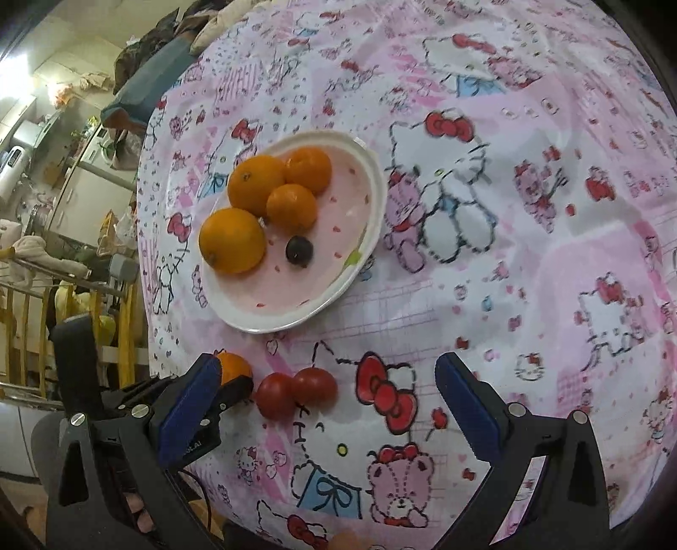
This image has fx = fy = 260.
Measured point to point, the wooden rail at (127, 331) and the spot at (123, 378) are 26.6 cm apart.
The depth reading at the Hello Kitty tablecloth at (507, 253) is 13.4 cm.
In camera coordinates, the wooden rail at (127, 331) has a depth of 109.9 cm.
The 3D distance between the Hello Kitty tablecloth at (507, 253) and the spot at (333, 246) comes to 13.2 cm.
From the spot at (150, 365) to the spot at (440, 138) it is 40.8 cm.
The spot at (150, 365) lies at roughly 27.5 cm from the camera.
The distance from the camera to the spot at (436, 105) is 17.8 cm.
